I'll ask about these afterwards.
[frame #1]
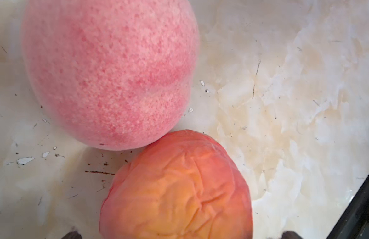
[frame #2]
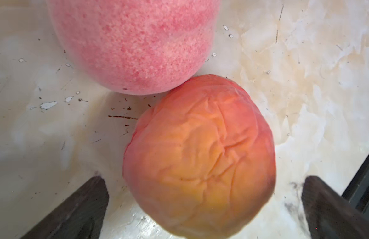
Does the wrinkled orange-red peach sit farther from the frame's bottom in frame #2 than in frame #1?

yes

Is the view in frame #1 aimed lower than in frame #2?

no

